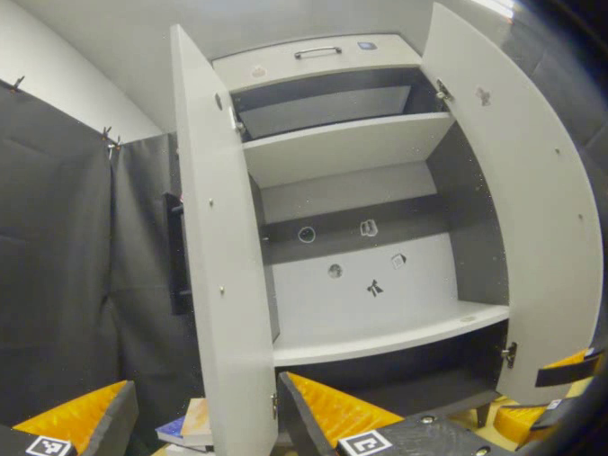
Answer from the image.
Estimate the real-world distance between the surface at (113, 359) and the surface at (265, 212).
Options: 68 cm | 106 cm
106 cm

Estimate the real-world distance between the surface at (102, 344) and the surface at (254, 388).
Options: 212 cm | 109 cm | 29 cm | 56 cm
109 cm

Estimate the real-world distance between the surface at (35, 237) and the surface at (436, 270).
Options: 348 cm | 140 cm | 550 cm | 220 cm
140 cm

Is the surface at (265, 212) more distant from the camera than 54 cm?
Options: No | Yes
Yes

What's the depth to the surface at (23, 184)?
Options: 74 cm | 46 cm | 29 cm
74 cm

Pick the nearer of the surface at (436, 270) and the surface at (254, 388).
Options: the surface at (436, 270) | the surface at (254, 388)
the surface at (254, 388)

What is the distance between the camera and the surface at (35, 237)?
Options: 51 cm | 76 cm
76 cm

